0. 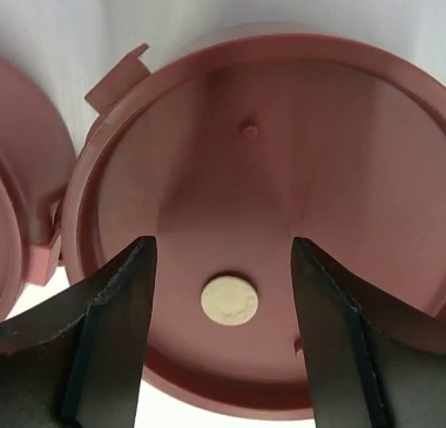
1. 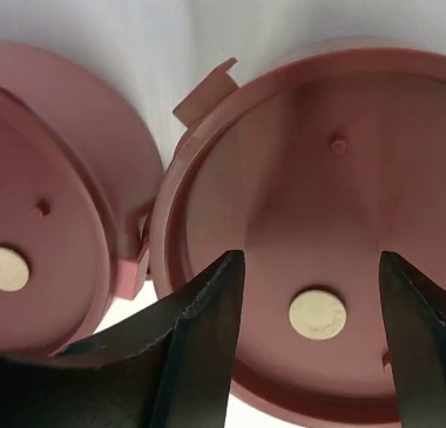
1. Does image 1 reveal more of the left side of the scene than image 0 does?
yes
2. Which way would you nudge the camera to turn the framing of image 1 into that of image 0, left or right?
right
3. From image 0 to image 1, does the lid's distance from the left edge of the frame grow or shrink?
grow
